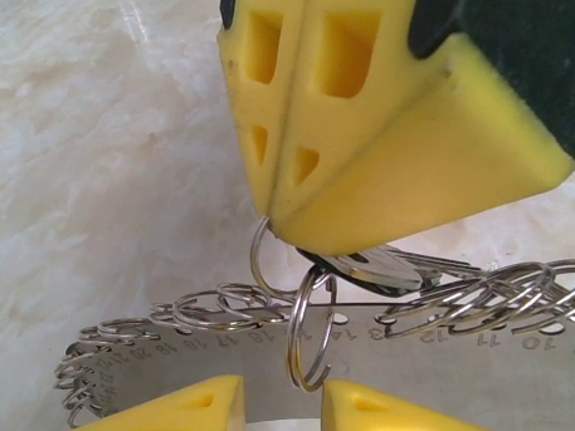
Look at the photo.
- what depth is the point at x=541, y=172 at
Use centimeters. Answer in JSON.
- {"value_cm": 6}
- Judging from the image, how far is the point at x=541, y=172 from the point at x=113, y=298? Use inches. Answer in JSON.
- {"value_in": 9}
